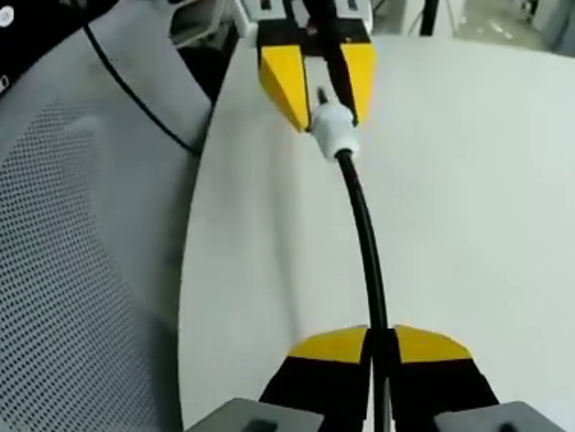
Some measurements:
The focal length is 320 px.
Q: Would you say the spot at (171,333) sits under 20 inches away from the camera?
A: Yes.
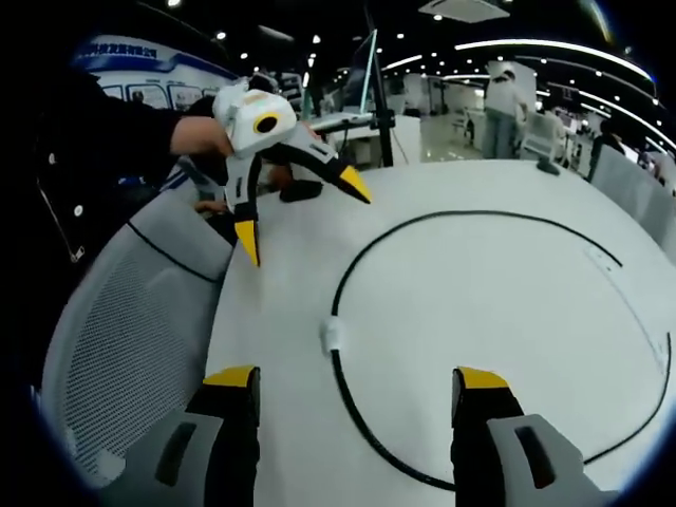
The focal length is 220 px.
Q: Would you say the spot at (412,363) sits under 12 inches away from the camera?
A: Yes.
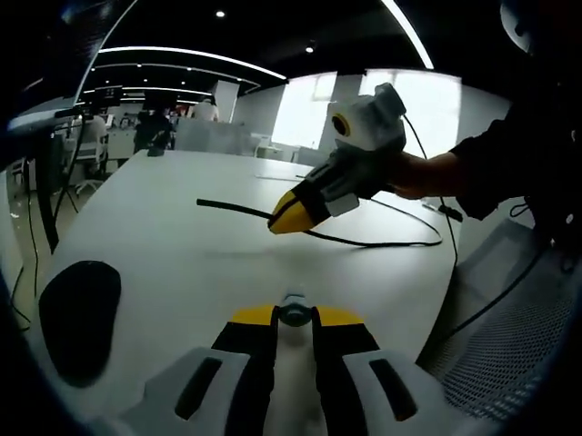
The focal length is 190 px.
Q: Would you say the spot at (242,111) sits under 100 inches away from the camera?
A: No.
